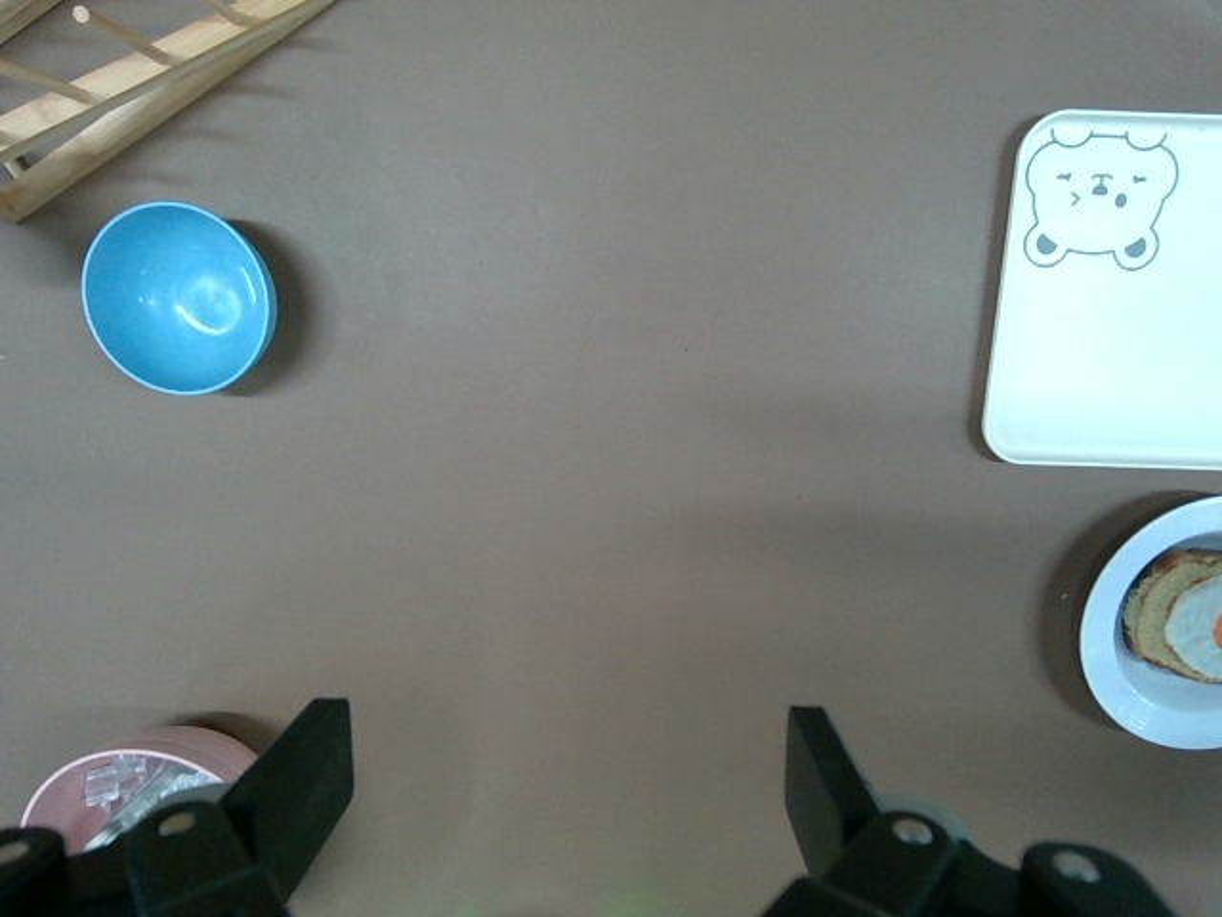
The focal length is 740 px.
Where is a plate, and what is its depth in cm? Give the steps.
Location: (1104, 362)
Edge pixels: (1101, 111), (1101, 465)
Span in the image = 465 - 111 = 354 px
Physical span ≈ 27.0 cm
Depth = focal length × physical span / span in the image = 740 × 27.0 / 354 = 56.4 cm
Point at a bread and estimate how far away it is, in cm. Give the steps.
Location: (1173, 602)
Edge pixels: (1172, 551), (1172, 671)
Span in the image = 671 - 551 = 120 px
Physical span ≈ 9.5 cm
Depth = focal length × physical span / span in the image = 740 × 9.5 / 120 = 58.6 cm
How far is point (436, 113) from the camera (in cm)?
54.9
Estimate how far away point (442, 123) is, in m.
0.550
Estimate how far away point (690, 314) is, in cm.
57.7
